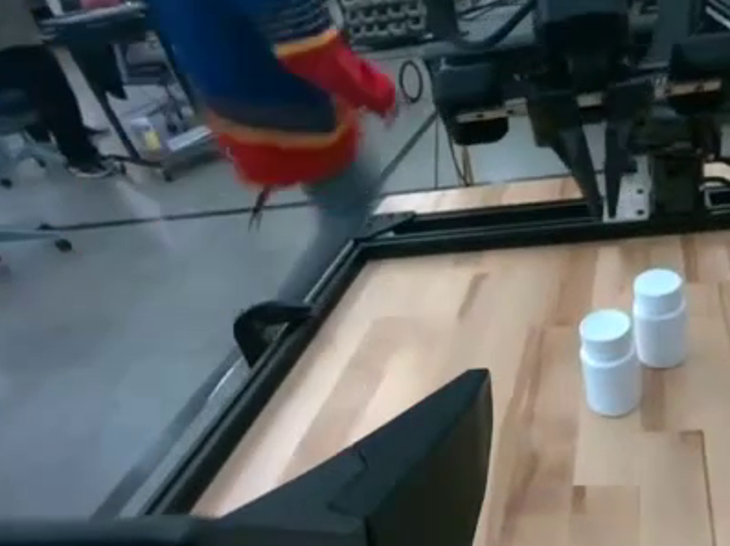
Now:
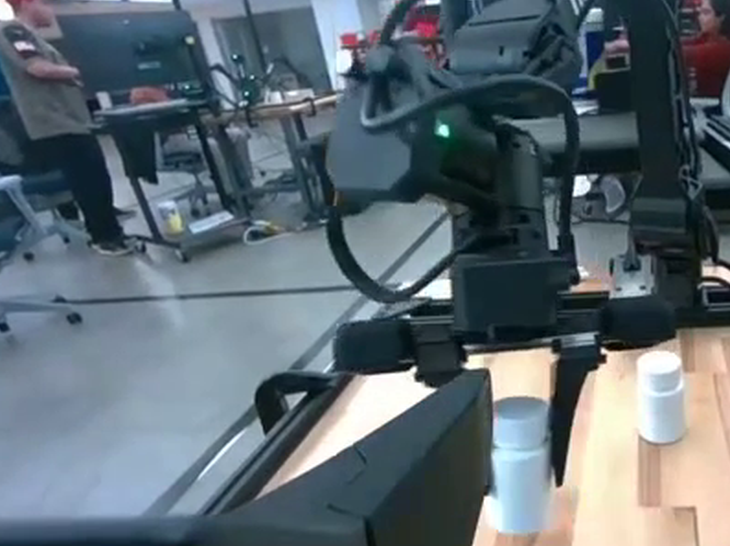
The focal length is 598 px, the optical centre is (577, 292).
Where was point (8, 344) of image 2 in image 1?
[2, 275]
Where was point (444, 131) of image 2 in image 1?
moved
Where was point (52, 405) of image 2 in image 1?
[55, 334]
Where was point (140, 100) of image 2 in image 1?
[92, 5]
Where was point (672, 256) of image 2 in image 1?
[670, 155]
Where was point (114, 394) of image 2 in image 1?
[115, 320]
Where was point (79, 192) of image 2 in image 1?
[45, 111]
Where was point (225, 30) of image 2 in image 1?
out of view
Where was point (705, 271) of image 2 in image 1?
[707, 170]
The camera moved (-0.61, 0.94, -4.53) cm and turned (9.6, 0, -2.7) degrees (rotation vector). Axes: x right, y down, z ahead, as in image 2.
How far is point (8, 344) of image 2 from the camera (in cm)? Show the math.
Match in image 1: (2, 275)
Lens distortion: too large to triangulate
Depth ≈ 272.5 cm
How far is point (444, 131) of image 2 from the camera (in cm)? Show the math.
Match in image 1: it moved, so can't triangulate
Depth ≈ 28.4 cm
